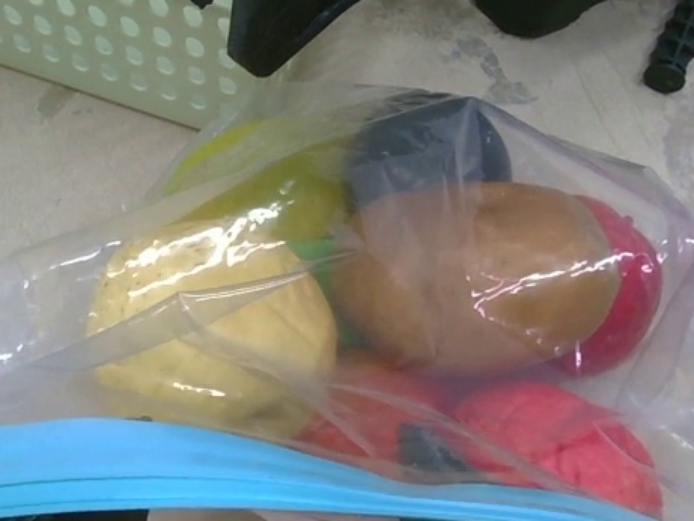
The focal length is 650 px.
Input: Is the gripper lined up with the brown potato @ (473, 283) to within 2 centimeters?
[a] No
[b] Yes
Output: a
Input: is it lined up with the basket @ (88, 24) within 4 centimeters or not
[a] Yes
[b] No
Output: b
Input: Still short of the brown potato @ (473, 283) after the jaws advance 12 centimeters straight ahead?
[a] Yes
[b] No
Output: b
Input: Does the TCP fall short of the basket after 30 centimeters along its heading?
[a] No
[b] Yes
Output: a
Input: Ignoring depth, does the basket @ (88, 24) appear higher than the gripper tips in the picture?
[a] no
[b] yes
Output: b
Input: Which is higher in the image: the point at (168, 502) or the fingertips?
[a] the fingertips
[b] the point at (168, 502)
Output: a
